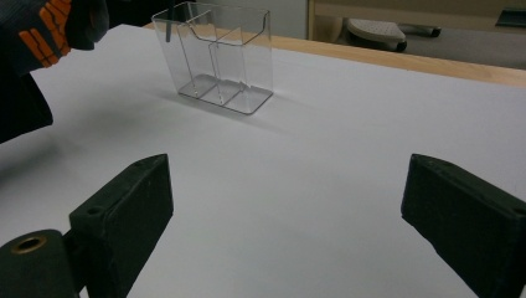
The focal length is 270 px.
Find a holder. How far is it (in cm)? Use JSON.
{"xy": [217, 56], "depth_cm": 28.4}
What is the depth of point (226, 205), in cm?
23.1
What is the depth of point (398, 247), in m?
0.19
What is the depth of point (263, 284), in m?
0.18
